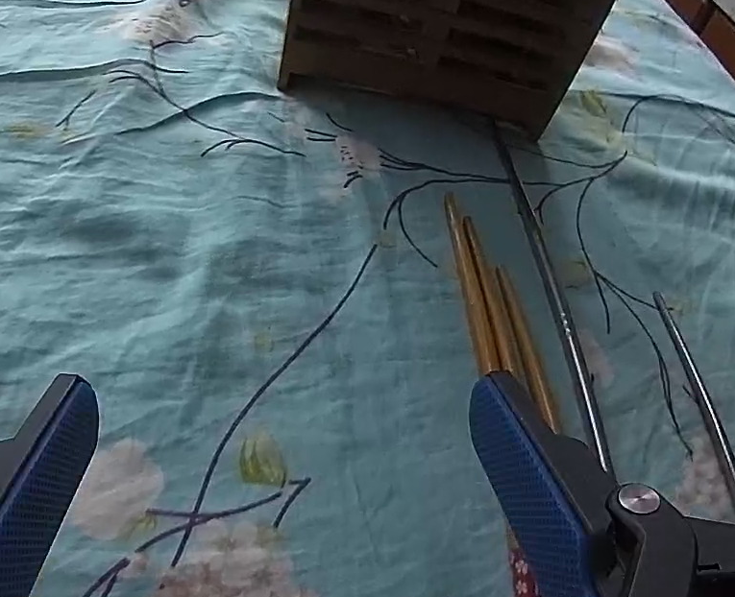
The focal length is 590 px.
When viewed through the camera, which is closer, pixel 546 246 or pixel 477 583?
pixel 477 583

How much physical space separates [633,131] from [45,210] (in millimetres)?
350

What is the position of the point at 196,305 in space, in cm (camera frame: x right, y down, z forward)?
(-6.0, 0.3, 20.5)

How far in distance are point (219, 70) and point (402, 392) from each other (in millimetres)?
185

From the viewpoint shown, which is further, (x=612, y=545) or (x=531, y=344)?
(x=531, y=344)

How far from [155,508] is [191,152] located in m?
0.151

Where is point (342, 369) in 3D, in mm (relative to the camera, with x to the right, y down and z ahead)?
(-8, 25, 209)

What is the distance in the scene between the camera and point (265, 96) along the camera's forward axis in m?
0.277

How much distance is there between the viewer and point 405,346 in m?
0.221

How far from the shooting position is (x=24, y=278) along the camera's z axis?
0.189 metres

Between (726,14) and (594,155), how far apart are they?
46.4cm

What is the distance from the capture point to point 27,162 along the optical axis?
0.707 ft

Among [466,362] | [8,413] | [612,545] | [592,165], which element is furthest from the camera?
[592,165]

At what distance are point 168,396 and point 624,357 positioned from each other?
7.48 inches

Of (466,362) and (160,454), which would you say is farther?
(466,362)

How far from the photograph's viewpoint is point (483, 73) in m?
0.287

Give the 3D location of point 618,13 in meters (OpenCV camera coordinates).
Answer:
(0.245, -0.255, 0.476)

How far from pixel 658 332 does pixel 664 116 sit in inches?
8.04

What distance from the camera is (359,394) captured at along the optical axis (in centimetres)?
20.5

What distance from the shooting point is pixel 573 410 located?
8.86 inches

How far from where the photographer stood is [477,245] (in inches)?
10.14

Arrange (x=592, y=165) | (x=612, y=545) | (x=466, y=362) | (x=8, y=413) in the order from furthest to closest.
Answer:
(x=592, y=165)
(x=466, y=362)
(x=8, y=413)
(x=612, y=545)

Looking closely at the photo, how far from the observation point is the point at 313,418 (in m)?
0.195
